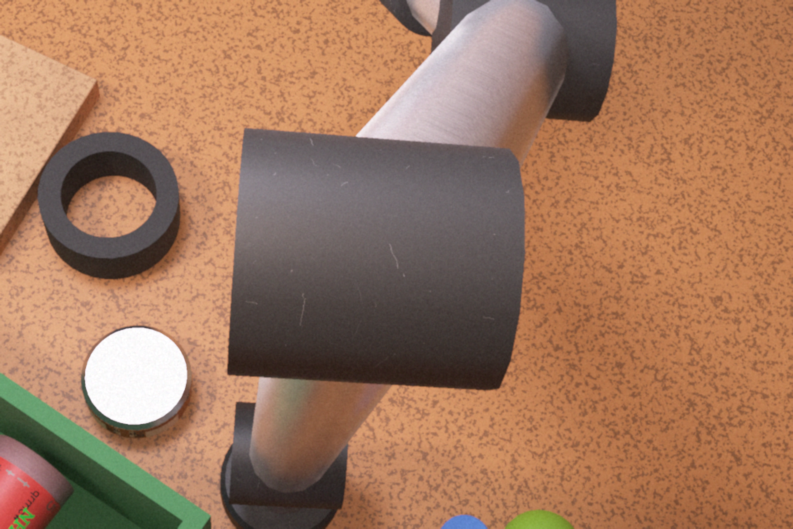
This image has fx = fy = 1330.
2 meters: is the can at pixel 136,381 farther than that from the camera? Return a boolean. False
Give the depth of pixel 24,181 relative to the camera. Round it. Close to 1.08 meters.
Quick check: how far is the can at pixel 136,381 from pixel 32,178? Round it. Roughly 0.19 meters in a straight line.
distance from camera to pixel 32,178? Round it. It's about 1.08 meters away.
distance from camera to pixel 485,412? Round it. Its depth is about 1.09 meters.
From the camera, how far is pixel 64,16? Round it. 1.18 meters, roughly.
